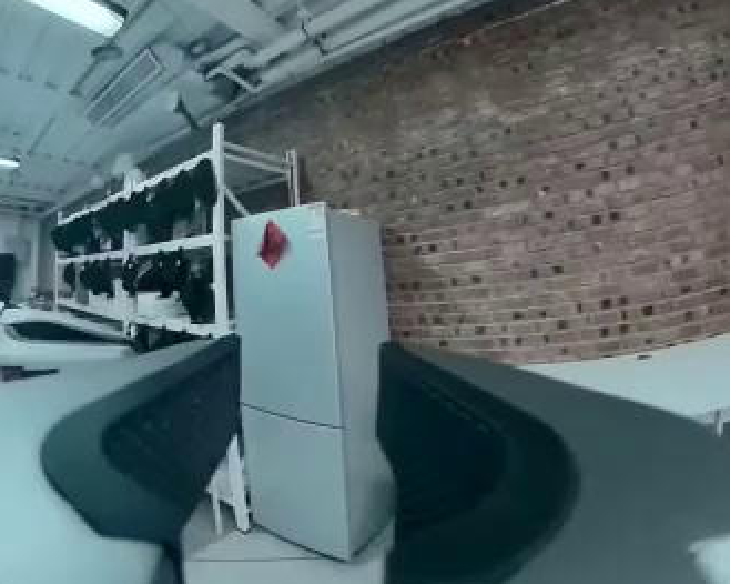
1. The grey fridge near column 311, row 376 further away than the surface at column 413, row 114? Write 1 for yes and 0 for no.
0
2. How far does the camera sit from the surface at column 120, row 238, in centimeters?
Looks like 194.0 cm.
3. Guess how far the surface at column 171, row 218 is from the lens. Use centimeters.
Its depth is about 162.9 cm.
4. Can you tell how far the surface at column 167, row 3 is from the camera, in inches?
Approximately 49.4 in.
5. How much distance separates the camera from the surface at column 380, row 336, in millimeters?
It's about 1650 mm away.
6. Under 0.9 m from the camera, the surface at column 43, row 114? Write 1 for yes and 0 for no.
0
